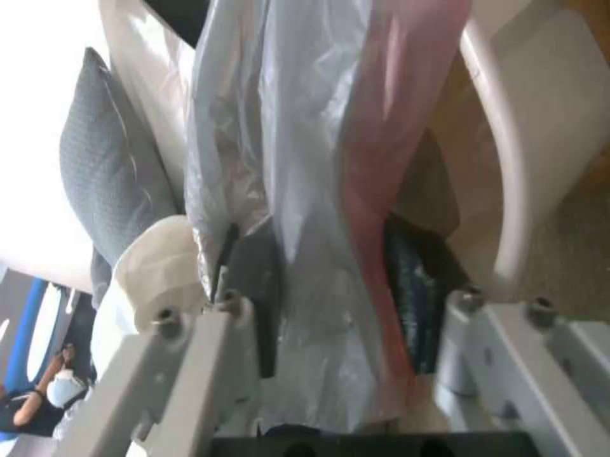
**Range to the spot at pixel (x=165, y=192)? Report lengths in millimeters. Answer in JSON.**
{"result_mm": 696}

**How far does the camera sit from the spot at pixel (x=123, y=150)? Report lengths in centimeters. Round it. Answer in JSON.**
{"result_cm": 64}

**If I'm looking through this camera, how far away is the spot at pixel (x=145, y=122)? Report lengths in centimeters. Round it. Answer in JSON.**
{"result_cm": 70}

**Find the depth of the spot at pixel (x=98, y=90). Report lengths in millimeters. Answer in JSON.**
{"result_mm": 629}

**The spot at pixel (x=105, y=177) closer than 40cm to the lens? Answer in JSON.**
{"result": false}

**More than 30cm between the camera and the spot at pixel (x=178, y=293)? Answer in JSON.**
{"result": true}

